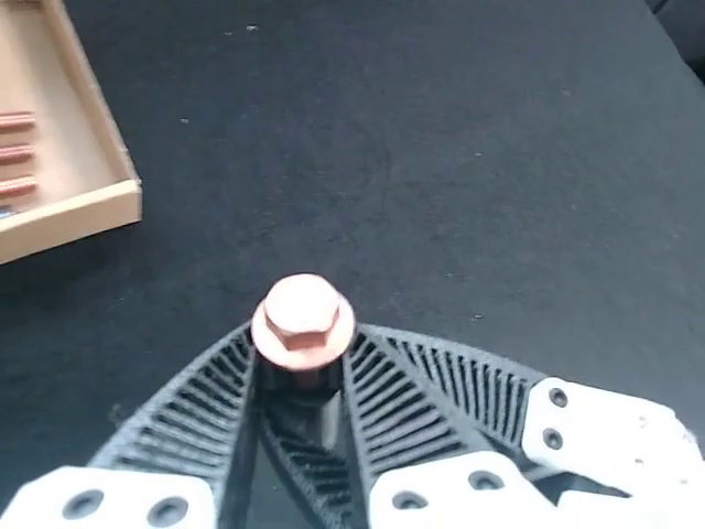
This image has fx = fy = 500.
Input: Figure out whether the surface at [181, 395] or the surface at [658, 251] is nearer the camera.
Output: the surface at [181, 395]
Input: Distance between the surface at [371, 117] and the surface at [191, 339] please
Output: 19.7 cm
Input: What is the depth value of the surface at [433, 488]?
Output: 7.5 cm
